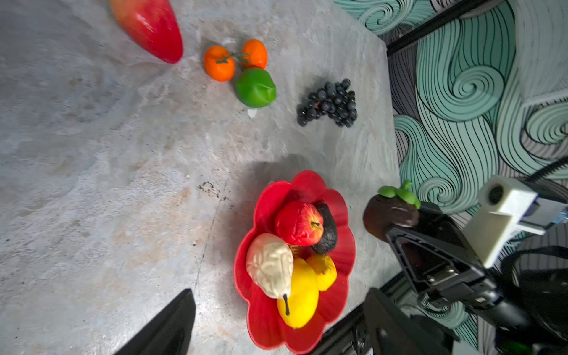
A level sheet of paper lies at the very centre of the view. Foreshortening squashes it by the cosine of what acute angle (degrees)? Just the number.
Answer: 39
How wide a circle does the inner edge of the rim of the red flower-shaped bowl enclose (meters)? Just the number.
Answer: 0.233
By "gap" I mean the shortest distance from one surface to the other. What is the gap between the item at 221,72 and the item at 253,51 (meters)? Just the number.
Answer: 0.018
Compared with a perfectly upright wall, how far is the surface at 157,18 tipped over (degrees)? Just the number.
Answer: 62
